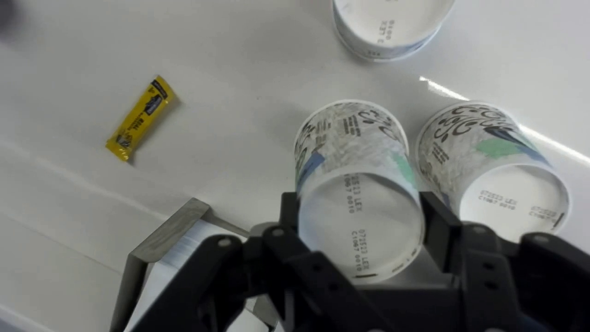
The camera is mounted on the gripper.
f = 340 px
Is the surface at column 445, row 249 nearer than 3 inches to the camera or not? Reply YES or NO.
NO
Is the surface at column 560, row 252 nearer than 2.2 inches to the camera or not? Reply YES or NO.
NO
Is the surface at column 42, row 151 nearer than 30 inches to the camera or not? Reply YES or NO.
YES
